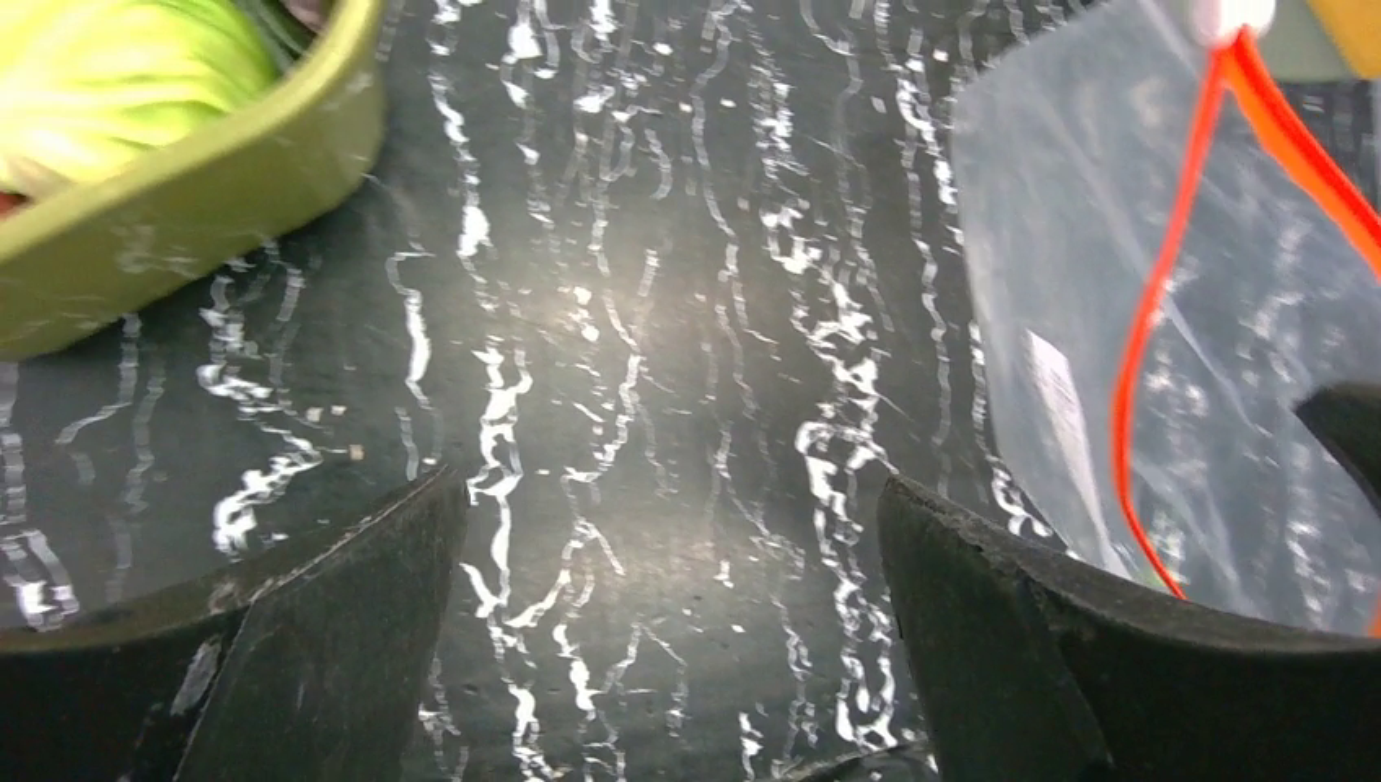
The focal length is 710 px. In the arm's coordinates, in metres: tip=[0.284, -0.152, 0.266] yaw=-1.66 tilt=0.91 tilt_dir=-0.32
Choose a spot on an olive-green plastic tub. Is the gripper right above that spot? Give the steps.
Olive-green plastic tub: pixel (108, 245)
Going straight down, the gripper lands at: (549, 433)
Gap right in the image ≈ -0.156 m
Gap up in the image ≈ 0.069 m
Image right, in the arm's axes = (cos(yaw), sin(yaw)) = (cos(-1.66), sin(-1.66)) = (-0.089, -0.996)
Image up, in the arm's axes = (-sin(yaw), cos(yaw)) = (0.996, -0.089)
Move = gap right × image right + gap up × image up = -0.156 × (-0.089, -0.996) + 0.069 × (0.996, -0.089) = (0.083, 0.149) m
Goal = tip + move = (0.284, -0.152) + (0.083, 0.149) = (0.367, -0.003) m
Length of the move = √(0.083² + 0.149²) = 0.171 m
Lined up (within 0.02 m)? 0.171 ≥ 0.02, so no
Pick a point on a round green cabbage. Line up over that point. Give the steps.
Round green cabbage: pixel (122, 69)
Going straight down, the gripper lands at: (549, 433)
Gap right in the image ≈ -0.144 m
Gap up in the image ≈ 0.120 m
Image right, in the arm's axes = (cos(yaw), sin(yaw)) = (cos(-1.66), sin(-1.66)) = (-0.089, -0.996)
Image up, in the arm's axes = (-sin(yaw), cos(yaw)) = (0.996, -0.089)
Move = gap right × image right + gap up × image up = -0.144 × (-0.089, -0.996) + 0.120 × (0.996, -0.089) = (0.132, 0.133) m
Goal = tip + move = (0.284, -0.152) + (0.132, 0.133) = (0.416, -0.019) m
Length of the move = √(0.132² + 0.133²) = 0.187 m
Lined up to begin with (within 0.02 m)? 0.187 ≥ 0.02, so no
